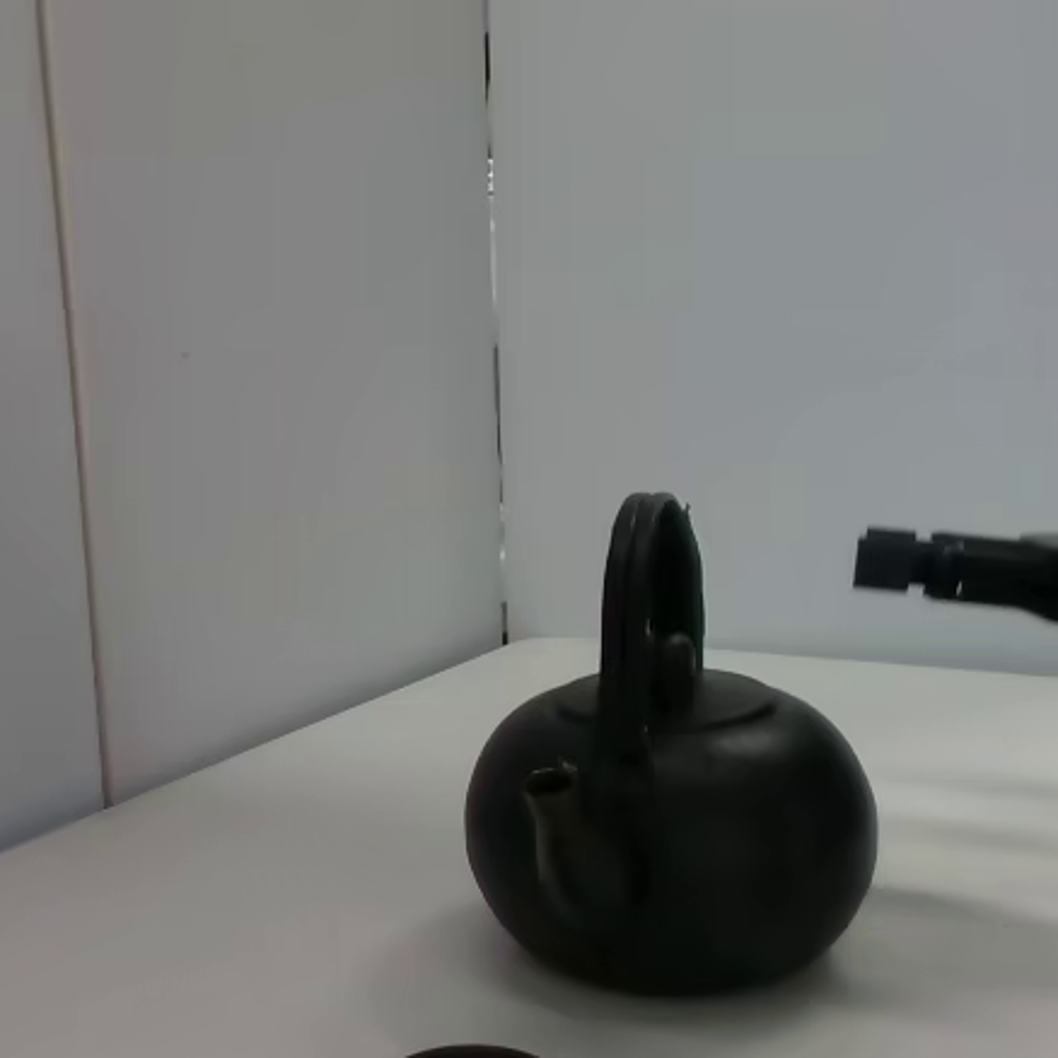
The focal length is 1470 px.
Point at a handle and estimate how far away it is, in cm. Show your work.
Position in the image: (655, 605)
Opposite edges: (649, 731), (657, 495)
Apparent span = sqrt((657 - 649)^2 + (731 - 495)^2) = 236 px
Actual span ≈ 7.8 cm
Distance = focal length * actual span / apparent span = 1470 * 7.8 / 236 = 48.6 cm
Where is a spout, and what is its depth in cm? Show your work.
Position in the image: (590, 880)
Opposite edges: (537, 857), (620, 843)
Apparent span = sqrt((620 - 537)^2 + (857 - 843)^2) = 84 px
Actual span ≈ 2.4 cm
Distance = focal length * actual span / apparent span = 1470 * 2.4 / 84 = 42.0 cm
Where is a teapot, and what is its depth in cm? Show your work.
Position in the image: (670, 822)
Opposite edges: (483, 894), (775, 691)
Apparent span = sqrt((775 - 483)^2 + (894 - 691)^2) = 356 px
Actual span ≈ 11.7 cm
Distance = focal length * actual span / apparent span = 1470 * 11.7 / 356 = 48.3 cm
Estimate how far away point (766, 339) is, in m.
0.89
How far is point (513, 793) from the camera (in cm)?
47.4
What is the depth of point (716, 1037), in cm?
43.9
